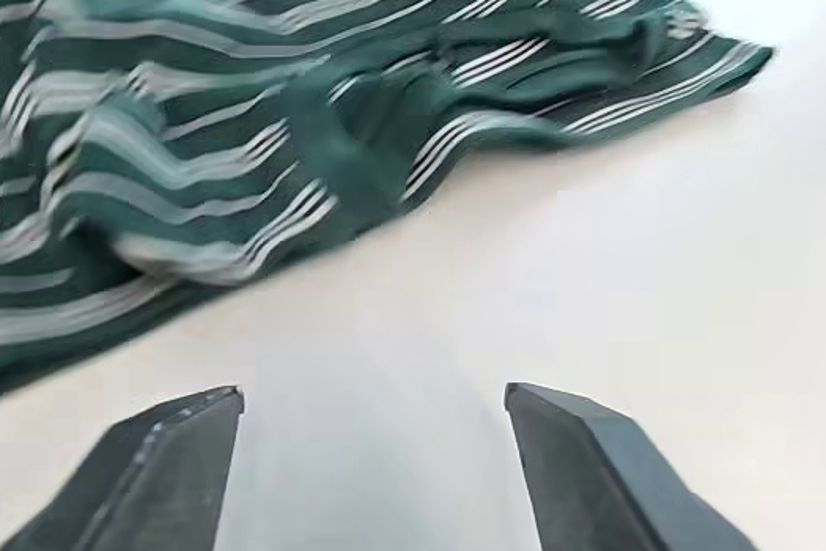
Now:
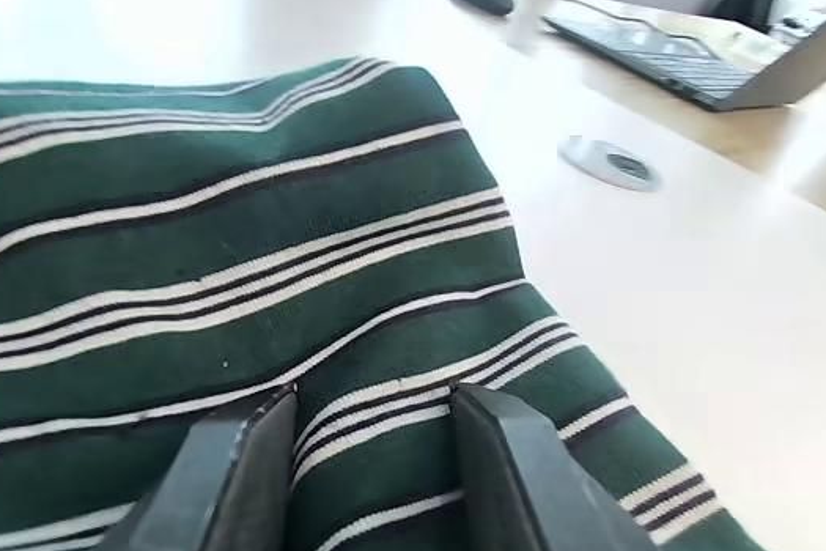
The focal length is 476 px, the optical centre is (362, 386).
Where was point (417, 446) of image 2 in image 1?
moved
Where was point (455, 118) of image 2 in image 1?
out of view
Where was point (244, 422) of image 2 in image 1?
on the gripper
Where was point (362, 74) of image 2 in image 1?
out of view
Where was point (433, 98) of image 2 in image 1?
out of view
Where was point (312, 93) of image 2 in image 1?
out of view
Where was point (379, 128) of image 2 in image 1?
out of view
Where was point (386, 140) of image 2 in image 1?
out of view
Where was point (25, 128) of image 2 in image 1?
out of view
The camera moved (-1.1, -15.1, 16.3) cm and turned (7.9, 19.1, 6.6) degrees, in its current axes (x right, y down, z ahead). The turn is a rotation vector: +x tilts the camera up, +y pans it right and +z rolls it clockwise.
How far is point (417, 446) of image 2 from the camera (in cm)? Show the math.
Match in image 1: it moved, so can't triangulate
Depth by eye ≈ 9.3 cm
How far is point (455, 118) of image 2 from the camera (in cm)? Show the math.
Match in image 1: out of view, so can't triangulate
Depth by eye ≈ 12.6 cm
